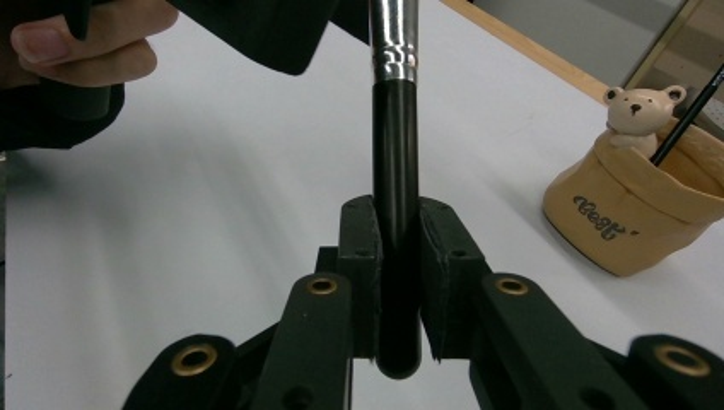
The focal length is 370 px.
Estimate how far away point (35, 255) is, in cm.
19.7
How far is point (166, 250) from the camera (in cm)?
21.0
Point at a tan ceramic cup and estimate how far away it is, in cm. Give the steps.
Pixel: (629, 209)
Edges: (596, 141), (692, 241)
Span in the image = sqrt((692 - 596)^2 + (241 - 141)^2) = 139 px
Real span ≈ 7.5 cm
Distance = focal length * real span / span in the image = 370 * 7.5 / 139 = 20.0 cm
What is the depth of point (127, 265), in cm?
20.0
